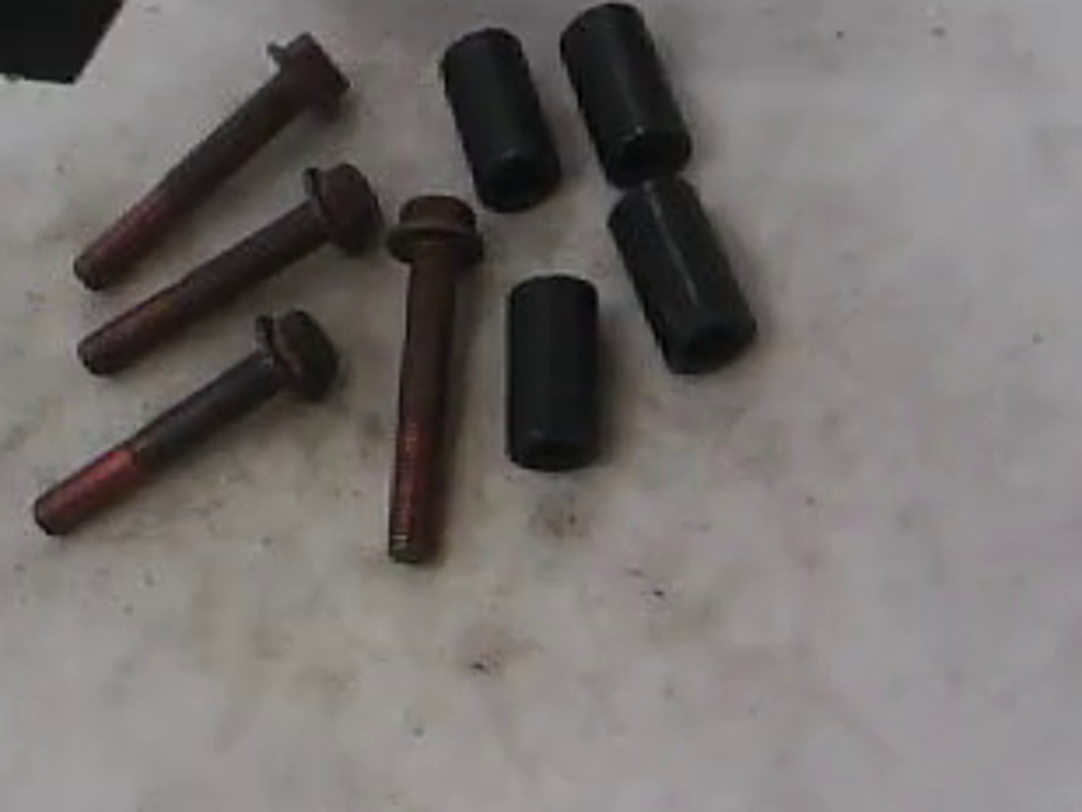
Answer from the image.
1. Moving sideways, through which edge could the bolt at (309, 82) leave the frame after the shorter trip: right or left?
Left
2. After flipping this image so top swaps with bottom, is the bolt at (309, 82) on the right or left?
Left
